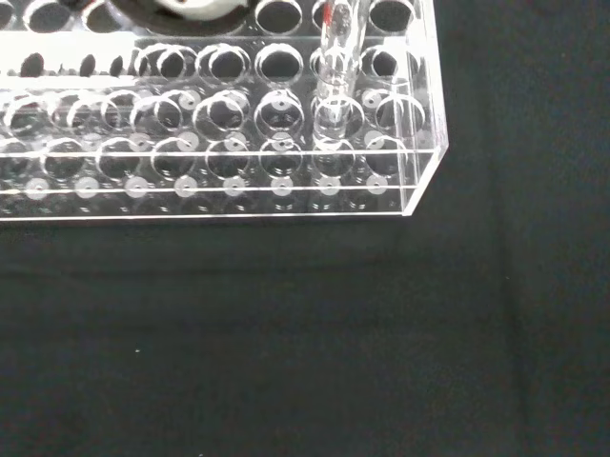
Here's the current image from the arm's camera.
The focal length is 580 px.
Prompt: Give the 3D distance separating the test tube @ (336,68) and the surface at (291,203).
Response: I'd say 82 mm.

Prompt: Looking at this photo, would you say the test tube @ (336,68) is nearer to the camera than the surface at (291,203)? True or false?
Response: true

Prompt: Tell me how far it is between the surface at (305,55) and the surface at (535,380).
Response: Around 179 mm.

